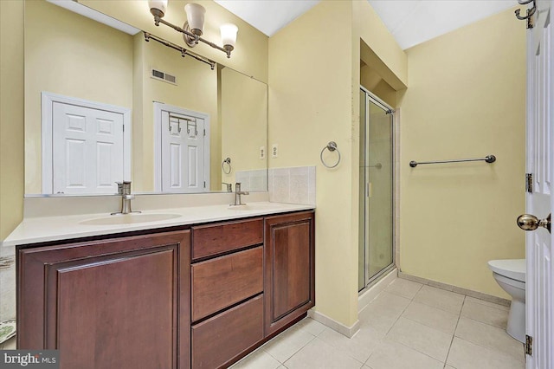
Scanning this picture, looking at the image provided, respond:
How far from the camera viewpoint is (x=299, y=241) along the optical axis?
161 centimetres

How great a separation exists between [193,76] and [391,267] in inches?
104

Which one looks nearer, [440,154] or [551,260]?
[551,260]

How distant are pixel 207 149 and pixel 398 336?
189 centimetres

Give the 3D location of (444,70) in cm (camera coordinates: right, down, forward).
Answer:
(161, -110, 221)

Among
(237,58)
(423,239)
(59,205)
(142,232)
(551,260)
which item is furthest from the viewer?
(423,239)

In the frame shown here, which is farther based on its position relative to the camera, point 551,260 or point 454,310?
point 454,310

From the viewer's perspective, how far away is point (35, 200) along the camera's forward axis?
110 cm

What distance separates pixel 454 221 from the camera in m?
2.17

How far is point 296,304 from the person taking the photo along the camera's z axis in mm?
1599

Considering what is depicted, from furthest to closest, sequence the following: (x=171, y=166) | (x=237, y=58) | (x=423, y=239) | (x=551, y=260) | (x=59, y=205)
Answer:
(x=423, y=239)
(x=237, y=58)
(x=171, y=166)
(x=59, y=205)
(x=551, y=260)

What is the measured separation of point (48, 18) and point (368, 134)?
220 centimetres

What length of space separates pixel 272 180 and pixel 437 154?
1648 millimetres

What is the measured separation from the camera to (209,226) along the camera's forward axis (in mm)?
1121

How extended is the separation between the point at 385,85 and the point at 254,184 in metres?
1.83

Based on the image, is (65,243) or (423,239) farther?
(423,239)

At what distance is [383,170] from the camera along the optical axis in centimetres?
238

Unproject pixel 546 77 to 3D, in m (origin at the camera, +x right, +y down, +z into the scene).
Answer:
(0.93, -0.37, 0.79)

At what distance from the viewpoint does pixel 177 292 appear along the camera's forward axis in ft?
3.31

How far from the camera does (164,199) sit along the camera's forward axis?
152 cm

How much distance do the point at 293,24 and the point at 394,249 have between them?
2.45 m

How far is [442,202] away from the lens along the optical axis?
223 cm

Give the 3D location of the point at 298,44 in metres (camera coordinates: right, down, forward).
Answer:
(0.17, -1.14, 1.87)
